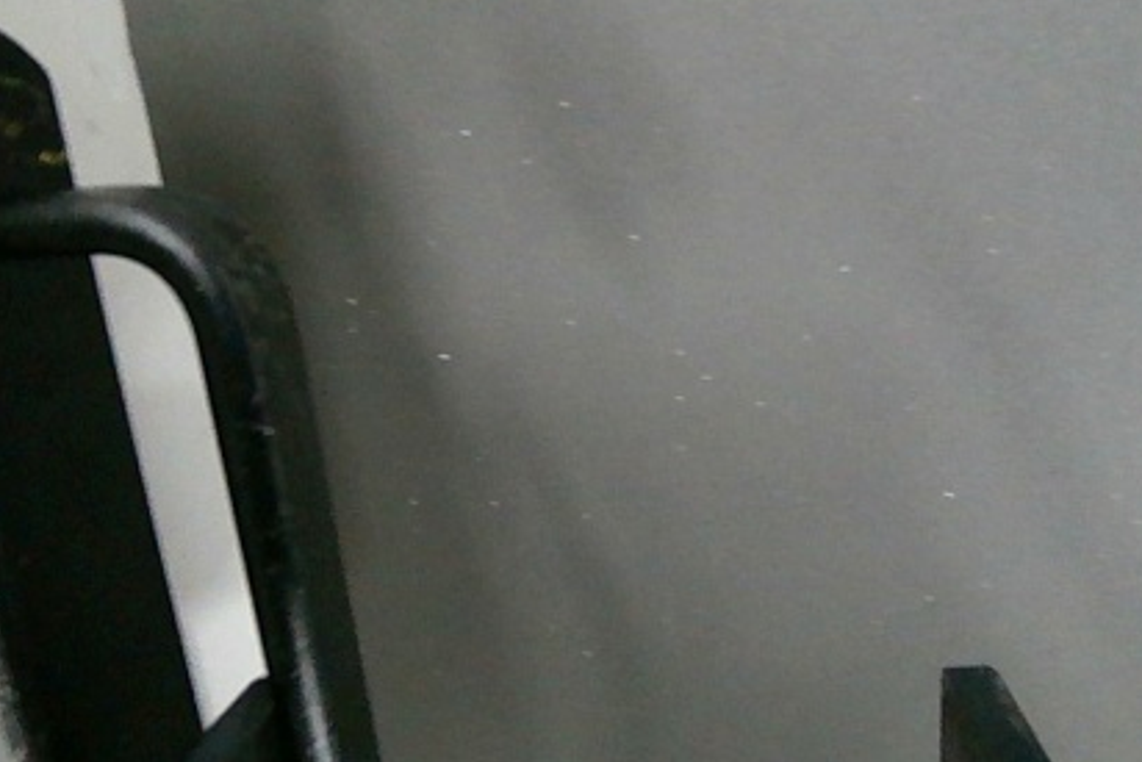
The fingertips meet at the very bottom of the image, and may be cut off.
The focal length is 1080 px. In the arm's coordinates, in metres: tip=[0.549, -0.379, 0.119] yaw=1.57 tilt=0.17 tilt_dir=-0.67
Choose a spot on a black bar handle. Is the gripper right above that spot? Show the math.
Black bar handle: at (278, 494)
Where the gripper would land: (713, 460)
Gap right in the image ≈ -0.037 m
Gap up in the image ≈ 0.051 m (as if seen from straight overhead; perspective puts the point's pixel below the landing spot)
Image right, in the arm's axes = (cos(yaw), sin(yaw)) = (cos(1.57), sin(1.57)) = (0.001, 1.000)
Image up, in the arm's axes = (-sin(yaw), cos(yaw)) = (-1.000, 0.001)
Move = gap right * image right + gap up * image up = -0.037 * (0.001, 1.000) + 0.051 * (-1.000, 0.001) = (-0.051, -0.037) m
Goal = tip + move = (0.549, -0.379) + (-0.051, -0.037) = (0.498, -0.416) m
Length of the move = sqrt((-0.051)^2 + (-0.037)^2) = 0.063 m
Lined up (within 0.02 m)? 0.063 >= 0.02, so no
